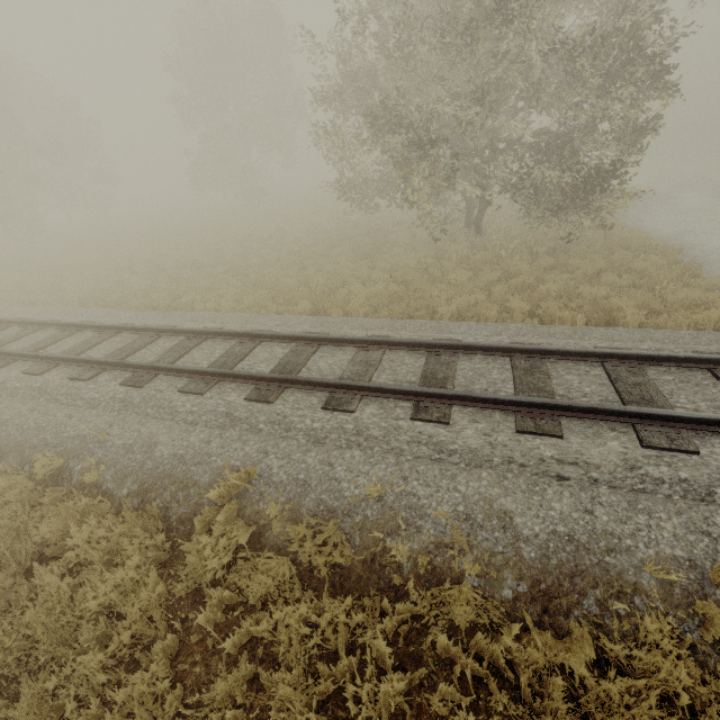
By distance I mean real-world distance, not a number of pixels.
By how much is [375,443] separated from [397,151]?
30.5 ft

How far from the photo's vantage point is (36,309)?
12.1 m

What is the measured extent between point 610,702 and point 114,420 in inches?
282

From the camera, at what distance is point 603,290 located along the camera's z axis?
9.23m

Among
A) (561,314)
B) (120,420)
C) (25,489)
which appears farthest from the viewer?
(561,314)

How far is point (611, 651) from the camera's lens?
10.3 ft

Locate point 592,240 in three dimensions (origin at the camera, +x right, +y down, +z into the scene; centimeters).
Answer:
(880, -454, 1364)

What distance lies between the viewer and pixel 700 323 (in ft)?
24.5

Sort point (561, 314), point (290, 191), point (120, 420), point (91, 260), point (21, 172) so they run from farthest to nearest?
1. point (290, 191)
2. point (21, 172)
3. point (91, 260)
4. point (561, 314)
5. point (120, 420)

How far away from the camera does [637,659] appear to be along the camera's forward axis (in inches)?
113

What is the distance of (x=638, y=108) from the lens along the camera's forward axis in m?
9.48

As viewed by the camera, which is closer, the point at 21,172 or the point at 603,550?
the point at 603,550

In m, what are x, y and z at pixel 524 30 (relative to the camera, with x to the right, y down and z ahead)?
(3.54, -7.08, 7.74)

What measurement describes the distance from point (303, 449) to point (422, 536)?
78.9 inches

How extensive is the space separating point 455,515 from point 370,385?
2286 mm

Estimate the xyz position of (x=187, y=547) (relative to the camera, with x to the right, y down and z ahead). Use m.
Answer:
(-2.03, 2.20, 4.23)

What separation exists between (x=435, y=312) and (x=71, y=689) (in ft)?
29.7

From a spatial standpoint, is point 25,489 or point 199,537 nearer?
point 199,537

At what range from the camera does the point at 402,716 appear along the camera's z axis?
3.02 metres

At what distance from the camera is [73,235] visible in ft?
91.8

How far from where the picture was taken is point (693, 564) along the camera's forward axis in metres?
3.34

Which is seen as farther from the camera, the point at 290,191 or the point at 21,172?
the point at 290,191
